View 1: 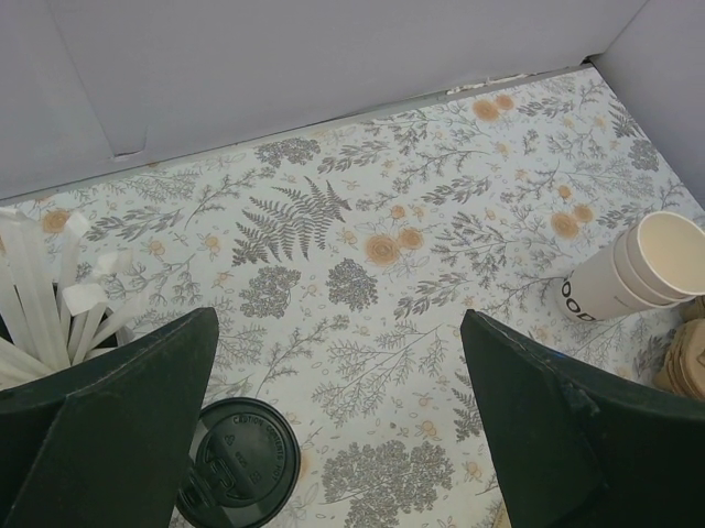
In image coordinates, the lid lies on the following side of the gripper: left.
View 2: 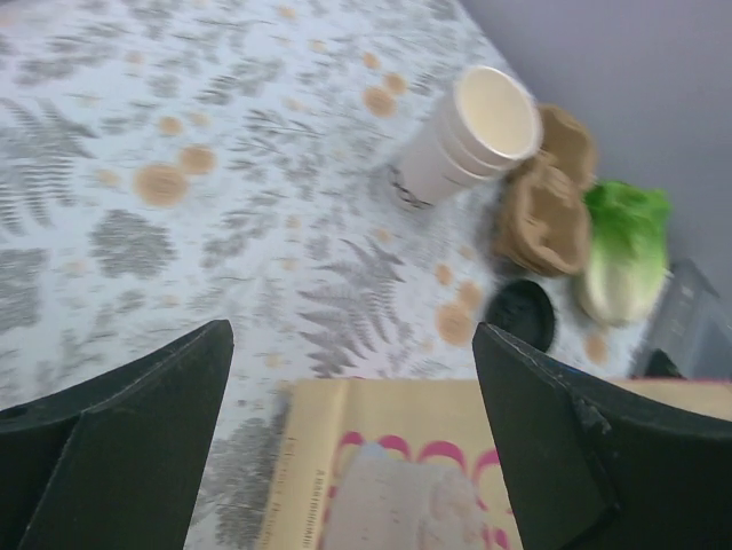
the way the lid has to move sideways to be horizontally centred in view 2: left.
